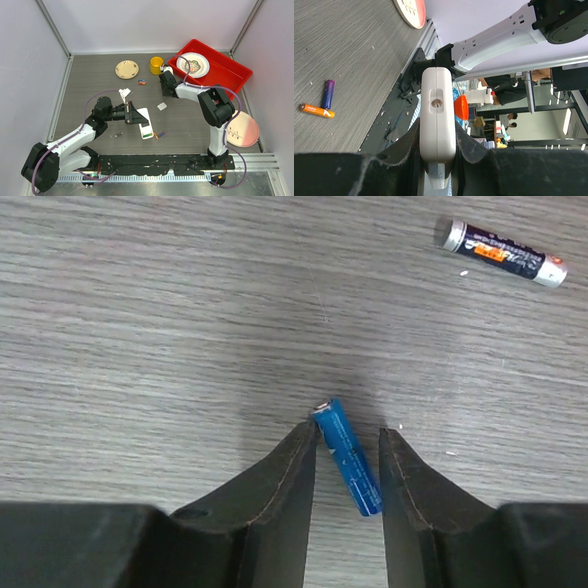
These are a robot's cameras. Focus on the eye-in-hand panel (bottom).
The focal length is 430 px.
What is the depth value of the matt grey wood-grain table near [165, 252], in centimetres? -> 13.8 centimetres.
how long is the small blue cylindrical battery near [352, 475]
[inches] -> 1.7 inches.
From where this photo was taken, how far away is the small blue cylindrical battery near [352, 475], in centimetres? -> 14.8 centimetres.
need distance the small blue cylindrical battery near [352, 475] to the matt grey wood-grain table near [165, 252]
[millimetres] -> 96 millimetres.
